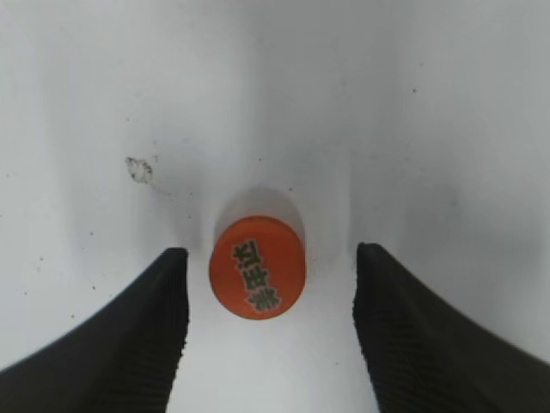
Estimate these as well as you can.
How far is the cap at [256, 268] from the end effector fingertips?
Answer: about 0.009 m
